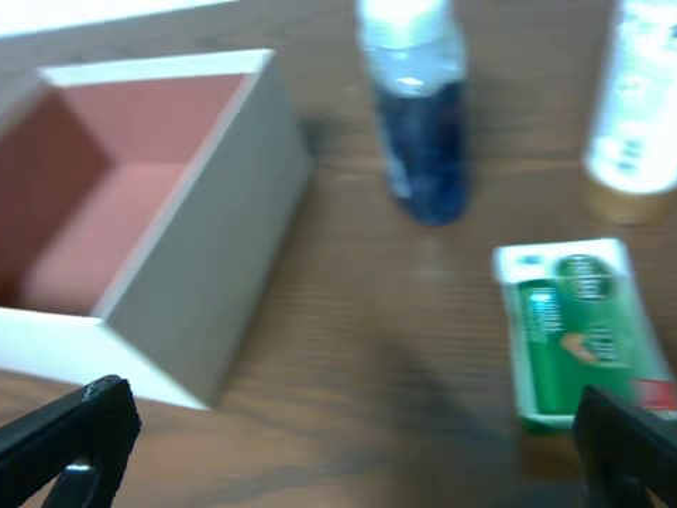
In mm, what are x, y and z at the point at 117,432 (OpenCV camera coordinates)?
(-44, 36, 92)

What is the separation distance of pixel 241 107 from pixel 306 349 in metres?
0.130

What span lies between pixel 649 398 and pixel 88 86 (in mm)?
382

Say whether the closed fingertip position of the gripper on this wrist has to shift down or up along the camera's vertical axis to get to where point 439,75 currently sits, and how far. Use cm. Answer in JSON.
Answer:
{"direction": "up", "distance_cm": 11.5}

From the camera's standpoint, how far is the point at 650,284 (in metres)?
0.218

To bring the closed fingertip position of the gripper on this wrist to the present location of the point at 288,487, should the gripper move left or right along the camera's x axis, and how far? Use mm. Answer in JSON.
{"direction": "left", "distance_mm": 24}

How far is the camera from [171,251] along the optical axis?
19.2 centimetres

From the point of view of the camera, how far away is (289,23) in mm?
493

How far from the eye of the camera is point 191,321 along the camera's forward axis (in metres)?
0.210

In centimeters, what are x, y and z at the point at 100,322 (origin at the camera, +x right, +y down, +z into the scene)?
(-8.3, 2.4, 16.2)

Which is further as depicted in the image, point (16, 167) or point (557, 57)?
point (557, 57)

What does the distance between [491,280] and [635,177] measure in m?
0.087

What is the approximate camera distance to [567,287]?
19.4 centimetres

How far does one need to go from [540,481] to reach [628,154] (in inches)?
6.19

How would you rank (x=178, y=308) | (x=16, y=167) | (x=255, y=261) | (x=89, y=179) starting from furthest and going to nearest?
1. (x=89, y=179)
2. (x=16, y=167)
3. (x=255, y=261)
4. (x=178, y=308)

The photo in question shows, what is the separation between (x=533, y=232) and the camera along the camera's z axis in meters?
0.252

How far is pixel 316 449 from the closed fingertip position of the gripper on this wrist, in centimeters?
12.6

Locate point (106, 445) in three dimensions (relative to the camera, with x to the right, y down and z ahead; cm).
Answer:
(-4.4, 3.6, 8.7)

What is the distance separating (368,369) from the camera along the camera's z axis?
0.225 meters

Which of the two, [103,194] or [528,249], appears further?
[103,194]

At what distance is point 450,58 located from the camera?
8.04 inches

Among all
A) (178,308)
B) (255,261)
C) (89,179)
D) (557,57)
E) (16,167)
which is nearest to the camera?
(178,308)

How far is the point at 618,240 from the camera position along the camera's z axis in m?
0.236

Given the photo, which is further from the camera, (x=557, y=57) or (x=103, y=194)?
(x=103, y=194)

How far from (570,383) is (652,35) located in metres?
0.141

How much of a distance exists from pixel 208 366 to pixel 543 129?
0.256 meters

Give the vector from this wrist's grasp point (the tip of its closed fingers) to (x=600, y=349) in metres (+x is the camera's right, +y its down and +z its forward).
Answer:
(0.100, 0.003, 0.079)
